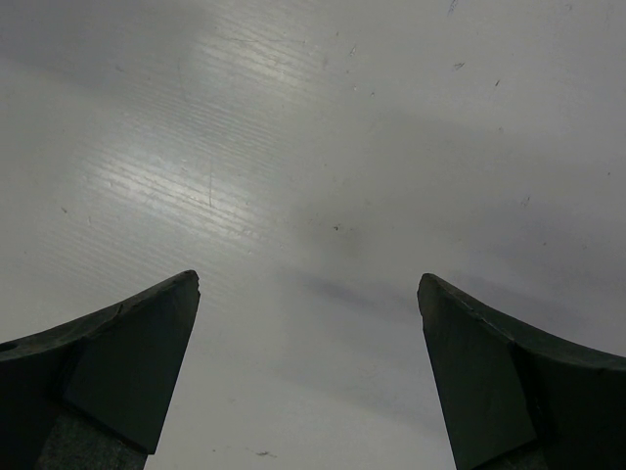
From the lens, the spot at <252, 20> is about 19cm away.
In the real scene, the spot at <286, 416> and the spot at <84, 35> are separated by 24cm, point to point.
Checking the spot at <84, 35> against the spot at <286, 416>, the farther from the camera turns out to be the spot at <286, 416>.
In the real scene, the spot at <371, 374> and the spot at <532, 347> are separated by 16cm, point to point.
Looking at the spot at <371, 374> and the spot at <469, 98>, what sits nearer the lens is the spot at <469, 98>.
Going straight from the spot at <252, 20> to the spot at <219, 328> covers 17cm.
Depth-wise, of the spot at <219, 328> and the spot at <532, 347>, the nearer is the spot at <532, 347>.
